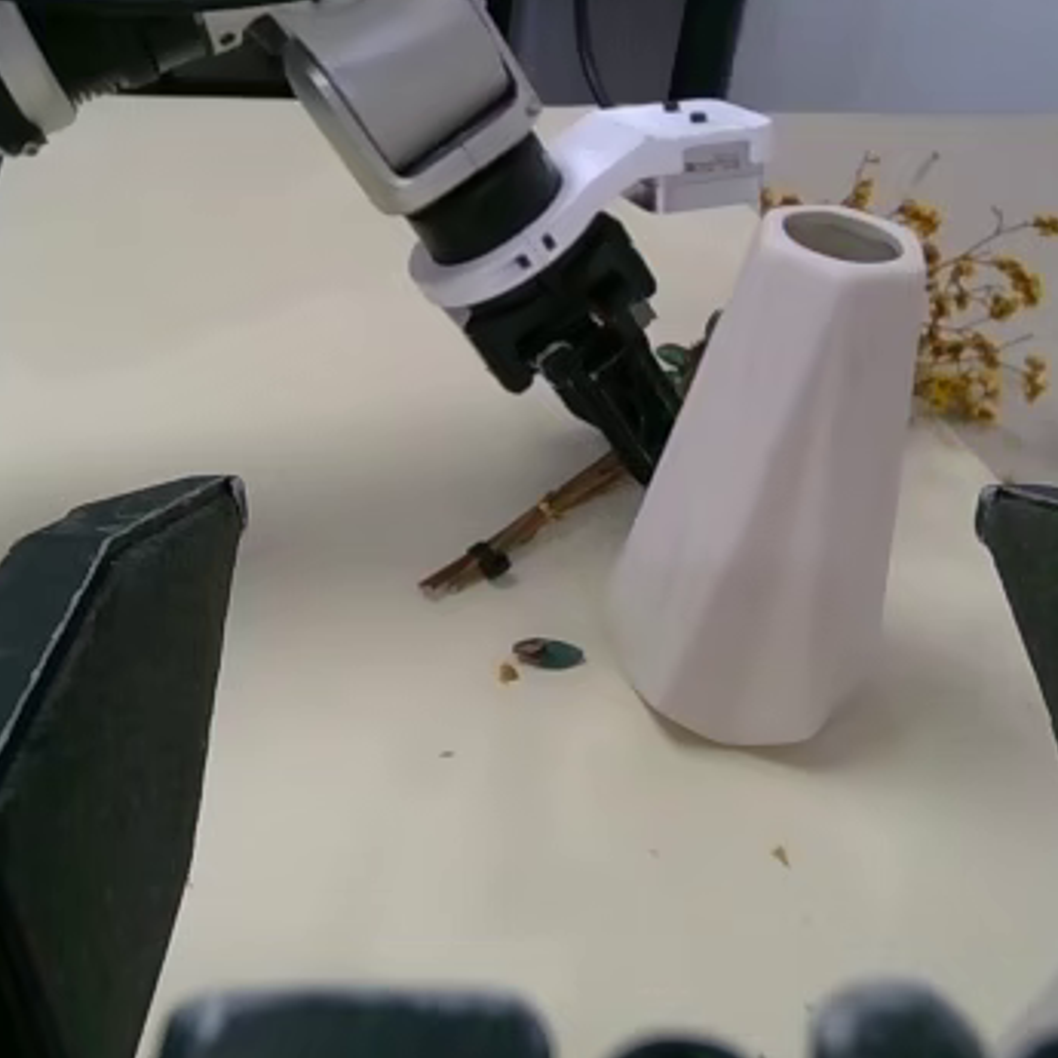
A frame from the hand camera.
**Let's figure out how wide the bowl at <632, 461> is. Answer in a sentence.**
I don't see the bowl anywhere in the frame.

